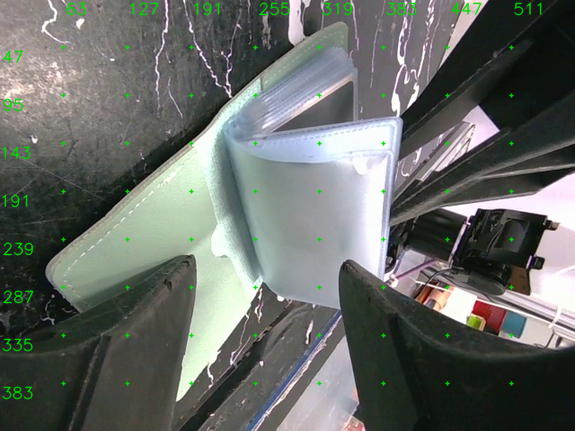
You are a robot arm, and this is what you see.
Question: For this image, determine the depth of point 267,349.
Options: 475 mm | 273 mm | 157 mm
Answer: 273 mm

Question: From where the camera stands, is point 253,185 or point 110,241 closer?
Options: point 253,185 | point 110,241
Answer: point 110,241

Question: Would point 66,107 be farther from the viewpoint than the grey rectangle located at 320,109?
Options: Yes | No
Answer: No

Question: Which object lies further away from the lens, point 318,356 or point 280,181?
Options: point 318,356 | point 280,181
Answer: point 318,356

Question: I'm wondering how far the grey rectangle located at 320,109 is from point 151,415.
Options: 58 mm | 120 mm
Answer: 120 mm

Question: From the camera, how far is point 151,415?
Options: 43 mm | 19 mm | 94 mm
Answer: 94 mm

